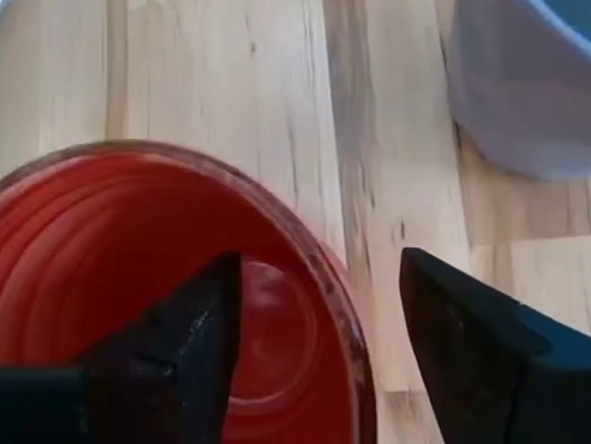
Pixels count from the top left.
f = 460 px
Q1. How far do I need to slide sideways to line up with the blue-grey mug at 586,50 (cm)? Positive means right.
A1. +3.9

